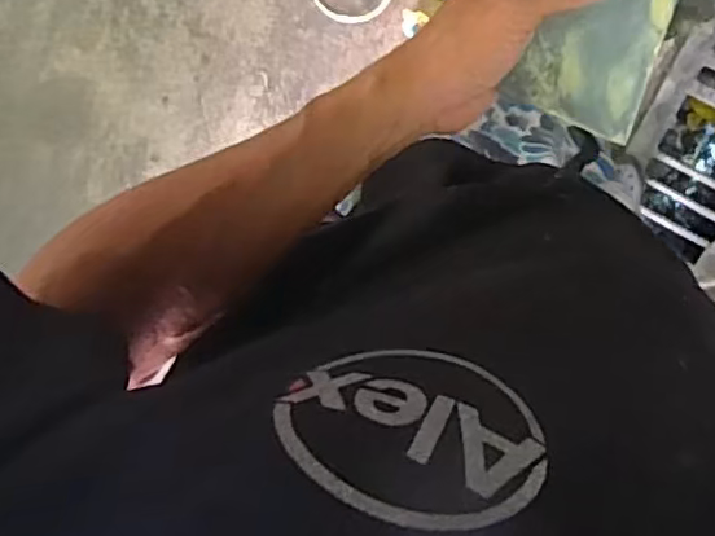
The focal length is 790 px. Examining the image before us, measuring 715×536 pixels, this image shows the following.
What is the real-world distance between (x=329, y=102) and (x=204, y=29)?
1.108 metres

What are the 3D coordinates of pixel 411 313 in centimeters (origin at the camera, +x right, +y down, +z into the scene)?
(2.7, 2.0, 37.1)

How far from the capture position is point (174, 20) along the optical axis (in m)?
1.435

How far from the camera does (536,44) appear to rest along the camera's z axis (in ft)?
1.407

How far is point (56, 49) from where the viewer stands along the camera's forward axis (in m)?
1.461

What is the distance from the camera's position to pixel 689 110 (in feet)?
4.499

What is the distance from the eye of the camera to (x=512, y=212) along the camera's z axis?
0.439 metres

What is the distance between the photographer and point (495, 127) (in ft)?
2.115

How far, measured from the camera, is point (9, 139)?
1494 millimetres

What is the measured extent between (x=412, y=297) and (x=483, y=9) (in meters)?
0.150

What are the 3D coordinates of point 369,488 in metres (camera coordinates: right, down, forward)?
(0.005, 0.055, 0.213)

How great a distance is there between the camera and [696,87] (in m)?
1.318

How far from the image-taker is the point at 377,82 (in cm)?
41.4

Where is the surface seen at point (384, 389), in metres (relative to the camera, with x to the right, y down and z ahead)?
(0.010, 0.035, 0.246)

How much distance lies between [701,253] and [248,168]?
1.163m
